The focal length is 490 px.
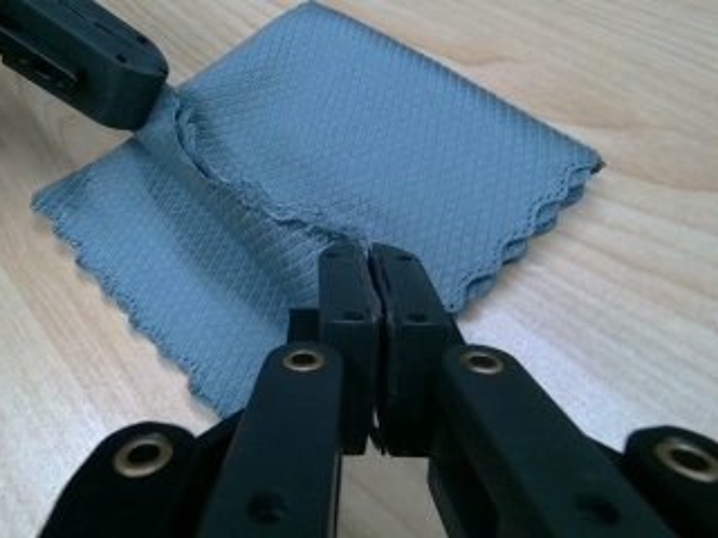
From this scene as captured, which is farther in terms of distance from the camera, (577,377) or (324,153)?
(324,153)

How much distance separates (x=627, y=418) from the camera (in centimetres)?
11.3

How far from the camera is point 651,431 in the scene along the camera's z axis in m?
0.063

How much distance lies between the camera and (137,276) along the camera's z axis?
129 millimetres

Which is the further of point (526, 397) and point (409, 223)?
point (409, 223)

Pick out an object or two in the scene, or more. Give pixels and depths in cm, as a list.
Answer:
- cloth (355,144): 15.0 cm

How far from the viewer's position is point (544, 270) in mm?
133

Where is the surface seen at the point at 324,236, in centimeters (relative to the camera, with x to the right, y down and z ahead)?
(-0.9, -0.8, 11.9)

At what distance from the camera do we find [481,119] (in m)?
0.147

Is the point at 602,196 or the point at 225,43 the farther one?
the point at 225,43

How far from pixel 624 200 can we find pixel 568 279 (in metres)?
0.033

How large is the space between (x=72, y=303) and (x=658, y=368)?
0.155 metres

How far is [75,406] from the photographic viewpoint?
11.9 centimetres

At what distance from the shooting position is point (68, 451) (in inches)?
4.48

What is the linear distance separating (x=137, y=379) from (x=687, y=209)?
157 millimetres

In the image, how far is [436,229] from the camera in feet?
0.408

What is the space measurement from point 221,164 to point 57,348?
0.227ft

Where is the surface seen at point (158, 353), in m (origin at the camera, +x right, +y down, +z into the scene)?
(-0.052, 0.022, 0.122)
